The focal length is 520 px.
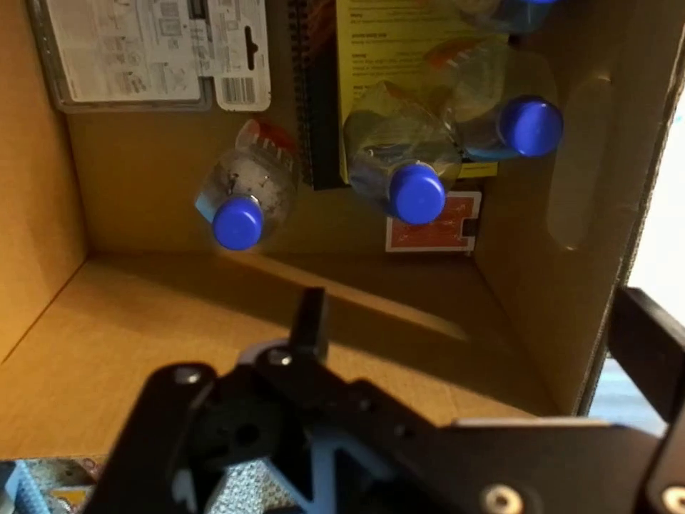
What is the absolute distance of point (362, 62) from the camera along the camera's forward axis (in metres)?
0.428

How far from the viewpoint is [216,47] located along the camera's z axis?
0.434 m

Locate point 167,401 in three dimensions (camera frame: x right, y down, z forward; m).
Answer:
(-0.033, 0.028, 0.102)

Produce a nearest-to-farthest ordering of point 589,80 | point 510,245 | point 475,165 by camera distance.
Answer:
point 589,80
point 510,245
point 475,165

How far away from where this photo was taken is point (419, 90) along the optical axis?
42.8 cm

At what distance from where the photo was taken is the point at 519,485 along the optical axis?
7.1 centimetres

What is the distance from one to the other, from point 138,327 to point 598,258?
0.333 meters

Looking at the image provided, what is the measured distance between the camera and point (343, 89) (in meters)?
0.438

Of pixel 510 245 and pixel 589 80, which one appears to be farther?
pixel 510 245

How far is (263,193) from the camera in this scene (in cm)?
36.2

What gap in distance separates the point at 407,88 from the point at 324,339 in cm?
34.2

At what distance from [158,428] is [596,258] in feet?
0.868

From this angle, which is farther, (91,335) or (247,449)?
(91,335)

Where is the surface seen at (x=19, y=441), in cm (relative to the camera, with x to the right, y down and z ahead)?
(-18.5, 10.6, 31.3)

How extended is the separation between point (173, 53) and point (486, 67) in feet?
0.838

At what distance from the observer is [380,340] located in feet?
1.305

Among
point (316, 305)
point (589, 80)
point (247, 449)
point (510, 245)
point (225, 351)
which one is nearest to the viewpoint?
point (247, 449)

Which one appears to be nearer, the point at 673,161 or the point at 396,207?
the point at 396,207

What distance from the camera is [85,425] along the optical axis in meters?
0.323

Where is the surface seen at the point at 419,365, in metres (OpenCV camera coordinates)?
(0.055, 0.077, 0.369)

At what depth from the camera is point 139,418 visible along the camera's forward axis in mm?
97

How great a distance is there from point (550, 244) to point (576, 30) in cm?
13.4
